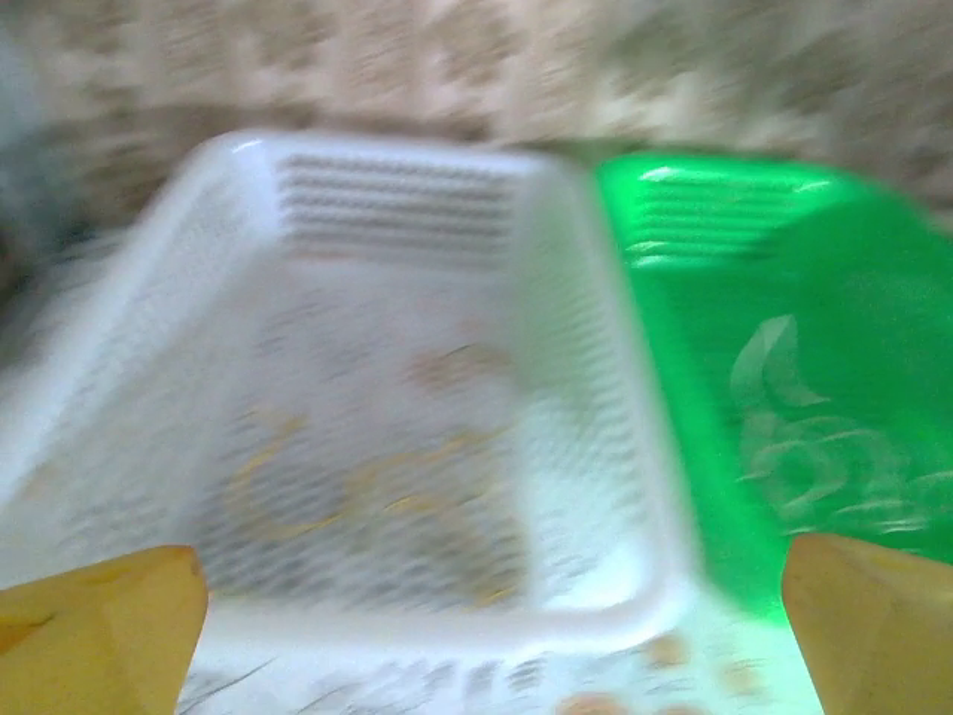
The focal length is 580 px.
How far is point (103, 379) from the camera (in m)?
0.27
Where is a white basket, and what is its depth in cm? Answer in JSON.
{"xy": [368, 341], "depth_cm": 41.6}
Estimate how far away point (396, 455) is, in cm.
34.8
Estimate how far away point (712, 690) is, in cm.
27.8
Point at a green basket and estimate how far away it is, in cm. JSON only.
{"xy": [792, 286], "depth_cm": 51.5}
